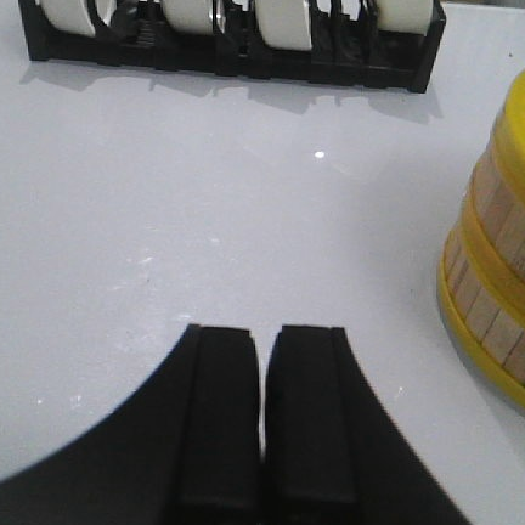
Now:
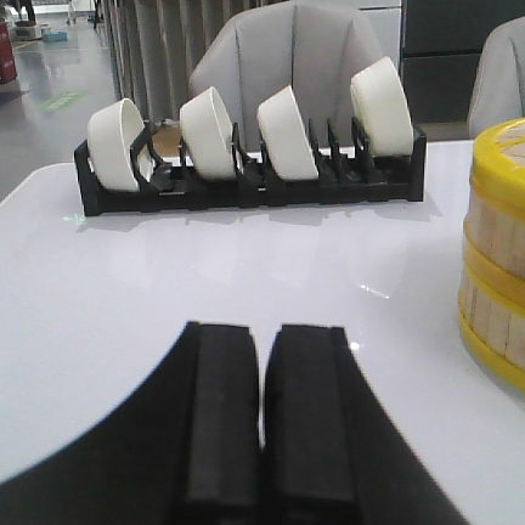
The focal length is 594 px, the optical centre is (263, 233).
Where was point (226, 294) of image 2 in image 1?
[189, 203]
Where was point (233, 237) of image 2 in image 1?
[204, 118]
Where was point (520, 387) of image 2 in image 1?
[489, 376]
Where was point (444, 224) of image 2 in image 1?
[442, 130]
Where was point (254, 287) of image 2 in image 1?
[221, 196]
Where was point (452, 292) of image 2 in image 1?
[437, 231]
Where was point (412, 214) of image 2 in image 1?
[410, 111]
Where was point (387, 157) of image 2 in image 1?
[395, 32]
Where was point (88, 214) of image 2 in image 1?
[33, 57]
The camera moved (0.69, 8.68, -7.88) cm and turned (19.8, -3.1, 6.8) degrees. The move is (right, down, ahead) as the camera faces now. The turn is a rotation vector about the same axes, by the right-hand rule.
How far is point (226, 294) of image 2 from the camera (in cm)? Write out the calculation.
In image 1: (189, 203)
Lens distortion: small
With the camera's turn undone = (189, 203) rotated by (-19.8, 3.1, -6.8) degrees = (229, 420)
Parallax in y = 420 − 294 = 126 px
Pixels from centre = 420 − 233 = 187 px
Depth = (focal length × move down − pixels from centre × move ahead) ÷ parallax = (594 × 8.68 − 187 × (-7.88)) ÷ 126 = (5155.92 − (-1473.56)) ÷ 126 = 6629.48 ÷ 126 = 52.6 cm
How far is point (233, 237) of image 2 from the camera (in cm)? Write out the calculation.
In image 1: (204, 118)
Lens distortion: small
With the camera's turn undone = (204, 118) rotated by (-19.8, 3.1, -6.8) degrees = (236, 331)
Parallax in y = 331 − 237 = 94 px
Pixels from centre = 331 − 233 = 98 px
Depth = (focal length × move down − pixels from centre × move ahead) ÷ parallax = (594 × 8.68 − 98 × (-7.88)) ÷ 94 = (5155.92 − (-772.24)) ÷ 94 = 5928.16 ÷ 94 = 63.1 cm
